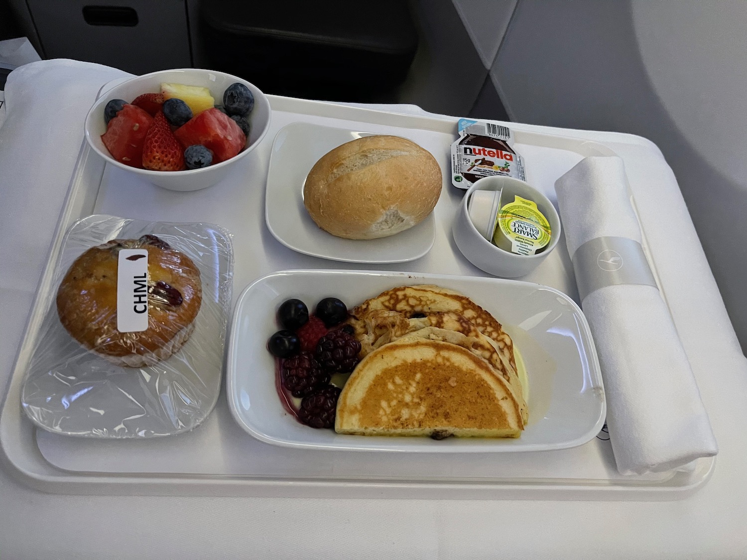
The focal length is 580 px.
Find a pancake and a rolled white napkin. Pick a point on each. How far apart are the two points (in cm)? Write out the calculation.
Pancake: pixel (427, 394), depth ≈ 33.4 cm
Rolled white napkin: pixel (631, 329), depth ≈ 36.9 cm
Difference in the image plane ≈ 13.8 cm
Depth difference = 36.9 - 33.4 = 3.5 cm
Distance = √(difference in the image plane² + depth difference²) = √(13.8² + 3.5²) = 14.2 cm
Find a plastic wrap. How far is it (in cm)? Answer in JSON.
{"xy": [103, 367], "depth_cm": 31.5}
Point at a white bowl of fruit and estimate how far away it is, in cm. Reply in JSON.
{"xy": [179, 126], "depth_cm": 37.3}
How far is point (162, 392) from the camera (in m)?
0.316
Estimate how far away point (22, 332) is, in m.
0.330
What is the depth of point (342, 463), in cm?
32.7
